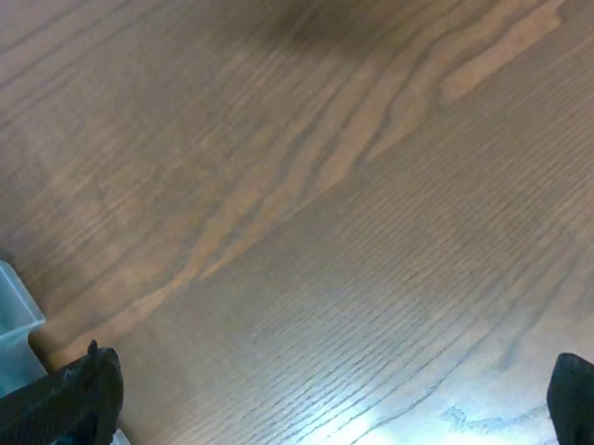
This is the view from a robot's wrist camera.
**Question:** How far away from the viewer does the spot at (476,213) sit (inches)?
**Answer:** 11.8 inches

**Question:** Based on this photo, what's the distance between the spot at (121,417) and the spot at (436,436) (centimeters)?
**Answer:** 24.0 centimeters

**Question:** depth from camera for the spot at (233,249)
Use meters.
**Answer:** 0.332 meters

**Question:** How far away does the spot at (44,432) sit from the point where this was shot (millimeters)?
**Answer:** 76 millimeters

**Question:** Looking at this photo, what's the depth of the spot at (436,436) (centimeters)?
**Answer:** 30.4 centimeters

